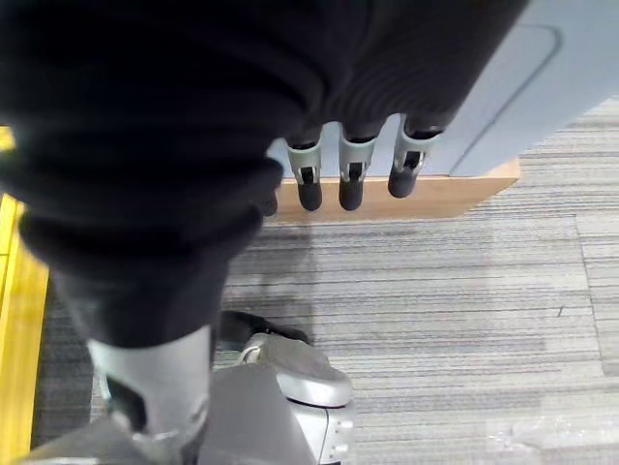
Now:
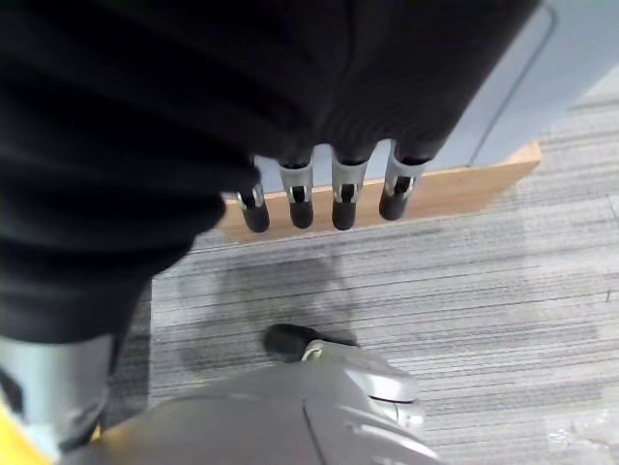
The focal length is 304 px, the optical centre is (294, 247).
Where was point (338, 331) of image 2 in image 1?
[298, 325]
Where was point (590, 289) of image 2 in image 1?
[545, 303]
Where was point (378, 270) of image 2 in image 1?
[348, 267]
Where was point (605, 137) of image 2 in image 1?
[582, 156]
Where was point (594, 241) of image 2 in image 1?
[555, 258]
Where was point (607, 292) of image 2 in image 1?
[560, 307]
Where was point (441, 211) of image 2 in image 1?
[416, 214]
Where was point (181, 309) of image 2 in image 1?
hidden
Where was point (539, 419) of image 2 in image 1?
[481, 422]
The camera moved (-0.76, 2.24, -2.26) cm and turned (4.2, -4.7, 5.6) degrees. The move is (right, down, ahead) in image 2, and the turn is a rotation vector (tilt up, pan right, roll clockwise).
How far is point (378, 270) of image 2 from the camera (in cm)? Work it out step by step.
Same point in image 1: (348, 267)
Lens distortion: small
Without the rotation = (348, 267) rotated by (-4.2, 4.7, -5.6) degrees = (377, 283)
Disparity in y = 283 − 270 = 13 px
Pixels from centre = 283 − 247 = 36 px
Depth = (focal length × move down − pixels from centre × move ahead) ÷ disparity = (304 × 2.24 − 36 × (-2.26)) ÷ 13 = (680.96 − (-81.36)) ÷ 13 = 762.32 ÷ 13 = 58.6 cm
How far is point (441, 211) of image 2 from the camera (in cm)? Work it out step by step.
Same point in image 1: (416, 214)
Lens distortion: small
Without the rotation = (416, 214) rotated by (-4.2, 4.7, -5.6) degrees = (442, 222)
Disparity in y = 222 − 211 = 11 px
Pixels from centre = 222 − 247 = -25 px
Depth = (focal length × move down − pixels from centre × move ahead) ÷ disparity = (304 × 2.24 − (-25) × (-2.26)) ÷ 11 = (680.96 − 56.5) ÷ 11 = 624.46 ÷ 11 = 56.8 cm
